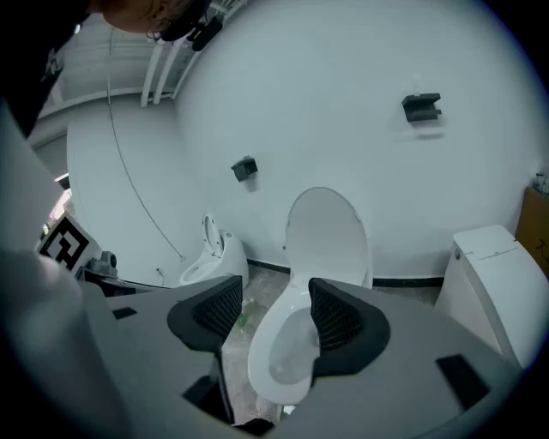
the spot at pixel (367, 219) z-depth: 25.8 inches.
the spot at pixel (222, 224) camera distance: 62.0 inches.
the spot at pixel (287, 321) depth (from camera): 17.2 inches.
